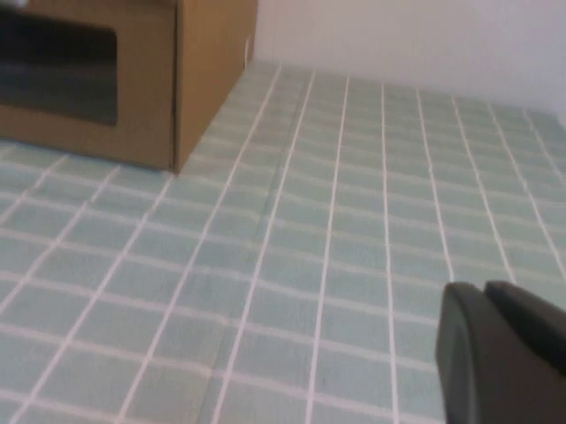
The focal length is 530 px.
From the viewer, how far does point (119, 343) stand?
313 mm

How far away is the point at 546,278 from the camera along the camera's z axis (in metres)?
0.42

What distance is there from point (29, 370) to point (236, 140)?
31.5 cm

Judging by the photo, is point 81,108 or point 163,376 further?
point 81,108

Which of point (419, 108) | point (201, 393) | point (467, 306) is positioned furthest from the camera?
point (419, 108)

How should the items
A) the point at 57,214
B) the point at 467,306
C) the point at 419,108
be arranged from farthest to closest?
the point at 419,108, the point at 57,214, the point at 467,306

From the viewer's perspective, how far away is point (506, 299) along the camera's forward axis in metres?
0.10

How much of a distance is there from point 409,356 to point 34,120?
35.7 centimetres

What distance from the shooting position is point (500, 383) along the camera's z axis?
0.07 meters

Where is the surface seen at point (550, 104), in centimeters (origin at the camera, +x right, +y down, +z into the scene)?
(37.5, -15.5, 73.7)

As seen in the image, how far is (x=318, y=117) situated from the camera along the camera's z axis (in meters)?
0.62

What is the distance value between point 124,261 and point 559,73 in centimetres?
63.1

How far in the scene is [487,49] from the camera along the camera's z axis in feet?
2.33

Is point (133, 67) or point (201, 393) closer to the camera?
point (201, 393)

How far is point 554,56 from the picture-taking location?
2.312 feet

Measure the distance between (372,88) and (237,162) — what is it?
0.30m

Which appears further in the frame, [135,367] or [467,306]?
[135,367]

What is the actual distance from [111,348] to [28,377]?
44 mm

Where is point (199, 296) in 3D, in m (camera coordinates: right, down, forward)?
(-0.050, 0.052, 0.353)

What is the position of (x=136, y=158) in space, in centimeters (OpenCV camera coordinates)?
(-12.1, -5.2, 46.6)

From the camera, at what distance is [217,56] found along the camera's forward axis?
20.98 inches

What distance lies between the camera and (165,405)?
283 millimetres

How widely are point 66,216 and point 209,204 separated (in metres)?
0.11
